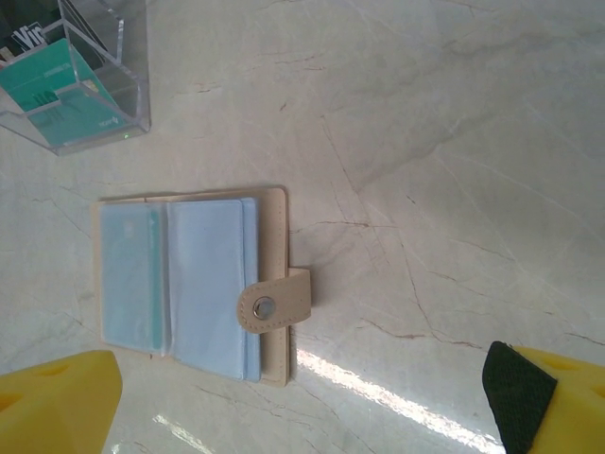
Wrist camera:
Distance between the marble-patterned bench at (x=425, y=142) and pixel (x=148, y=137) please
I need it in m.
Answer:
0.174
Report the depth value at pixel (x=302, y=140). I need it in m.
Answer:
0.188
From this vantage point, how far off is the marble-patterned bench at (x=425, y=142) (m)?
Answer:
0.160
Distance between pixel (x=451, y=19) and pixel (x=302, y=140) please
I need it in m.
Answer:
0.083
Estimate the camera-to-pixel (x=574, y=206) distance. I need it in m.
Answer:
0.136
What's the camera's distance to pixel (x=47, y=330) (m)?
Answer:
0.302
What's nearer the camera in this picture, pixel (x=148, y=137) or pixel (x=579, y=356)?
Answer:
pixel (x=579, y=356)
